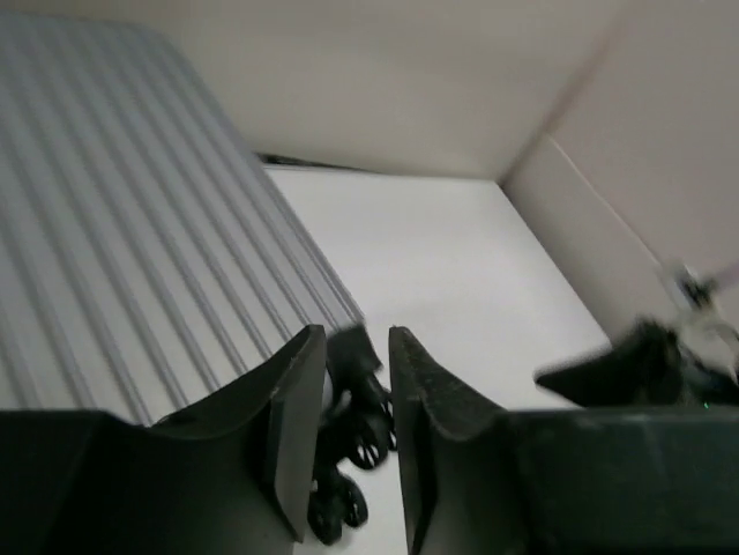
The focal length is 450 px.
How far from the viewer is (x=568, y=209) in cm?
97.4

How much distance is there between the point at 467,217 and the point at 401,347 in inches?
32.81

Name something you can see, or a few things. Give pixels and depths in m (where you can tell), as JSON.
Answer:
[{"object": "ribbed shell", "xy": [116, 231]}, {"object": "wheels", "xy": [358, 428], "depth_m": 0.356}]

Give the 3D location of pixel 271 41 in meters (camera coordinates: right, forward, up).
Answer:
(-0.138, 0.612, 0.331)

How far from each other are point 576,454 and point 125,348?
30.4 centimetres

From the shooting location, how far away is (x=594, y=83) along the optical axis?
2.901 ft

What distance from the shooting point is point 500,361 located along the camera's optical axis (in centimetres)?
71.7

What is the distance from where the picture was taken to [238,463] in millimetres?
56

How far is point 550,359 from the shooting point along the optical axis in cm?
77.8

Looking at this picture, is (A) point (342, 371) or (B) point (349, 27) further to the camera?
(B) point (349, 27)

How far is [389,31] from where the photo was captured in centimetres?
66.1

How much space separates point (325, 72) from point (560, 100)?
19.81 inches

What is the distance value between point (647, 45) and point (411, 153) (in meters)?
0.467

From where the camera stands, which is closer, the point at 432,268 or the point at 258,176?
the point at 258,176

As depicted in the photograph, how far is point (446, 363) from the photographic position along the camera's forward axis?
66.1 cm

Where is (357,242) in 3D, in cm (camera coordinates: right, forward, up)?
(-2.4, 72.4, 6.7)

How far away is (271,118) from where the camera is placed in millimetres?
712

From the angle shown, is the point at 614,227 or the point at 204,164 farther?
the point at 614,227
